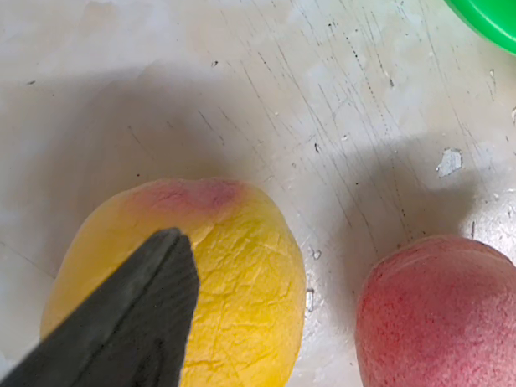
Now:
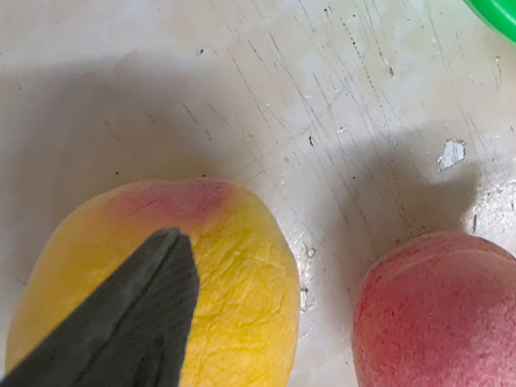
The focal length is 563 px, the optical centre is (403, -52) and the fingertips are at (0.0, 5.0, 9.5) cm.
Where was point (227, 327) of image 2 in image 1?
[239, 305]
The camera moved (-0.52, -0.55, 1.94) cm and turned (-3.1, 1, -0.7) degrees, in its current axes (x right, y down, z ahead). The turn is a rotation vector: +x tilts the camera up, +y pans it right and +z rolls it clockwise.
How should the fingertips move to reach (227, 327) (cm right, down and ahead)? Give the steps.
Match in image 1: (239, 305)
Lens distortion: small
Without the rotation = (239, 305) rotated by (3.1, -1, 0.7) degrees = (230, 263)
Shift in y = 263 − 327 = -64 px
Pixels from centre = 263 − (-52) = 315 px
Depth = (focal length × move down − pixels from centre × move ahead) / shift = (563 × (-0.55) − 315 × 1.94) / (-64) = (-309.65 − 611.1) / (-64) = -920.75 / (-64) = 14.4 cm
Right of the camera ≈ -4.5 cm
Down from the camera ≈ 9.1 cm
Offset = (right, down, depth) − fingertips = (-4.5, 9.1, 14.4) − (0.0, 5.0, 9.5) = (-4.5, 4.1, 4.9) cm
Would closing now pinch that exact spot? no
